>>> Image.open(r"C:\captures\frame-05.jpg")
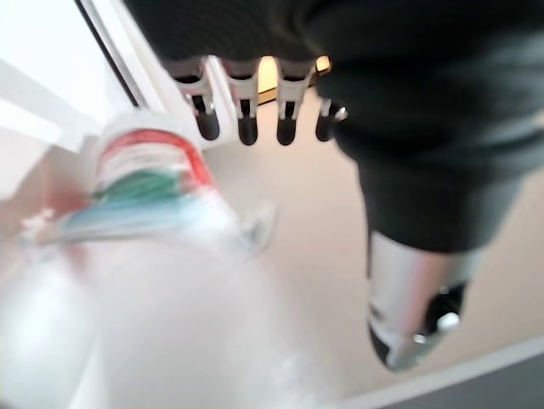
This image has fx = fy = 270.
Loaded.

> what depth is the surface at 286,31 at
63 mm
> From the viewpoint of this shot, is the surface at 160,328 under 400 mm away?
yes
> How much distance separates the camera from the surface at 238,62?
80 mm
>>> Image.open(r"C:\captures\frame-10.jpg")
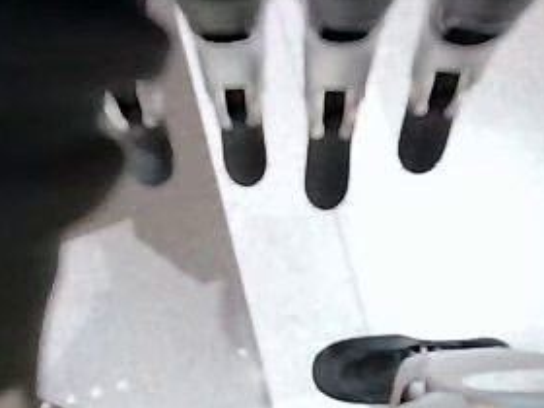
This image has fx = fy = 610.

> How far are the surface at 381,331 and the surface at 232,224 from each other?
197 mm
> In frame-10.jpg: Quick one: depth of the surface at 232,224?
674 mm
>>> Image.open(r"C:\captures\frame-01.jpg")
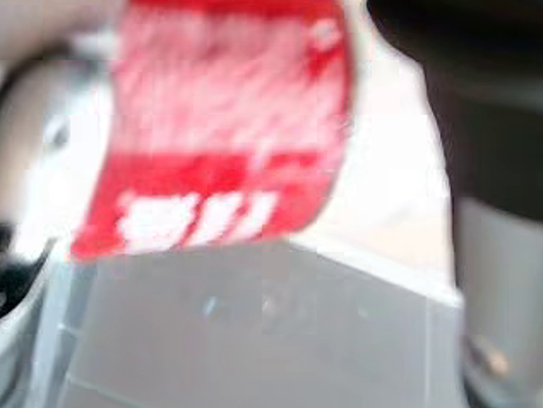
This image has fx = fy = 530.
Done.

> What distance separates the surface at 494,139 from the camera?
68 mm
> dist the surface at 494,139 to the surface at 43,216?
70 mm
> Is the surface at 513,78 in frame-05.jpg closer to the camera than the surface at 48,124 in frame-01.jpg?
yes
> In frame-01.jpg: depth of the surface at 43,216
89 mm
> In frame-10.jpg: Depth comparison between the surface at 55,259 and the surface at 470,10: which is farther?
the surface at 470,10
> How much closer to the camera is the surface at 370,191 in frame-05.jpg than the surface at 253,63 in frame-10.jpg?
96 mm
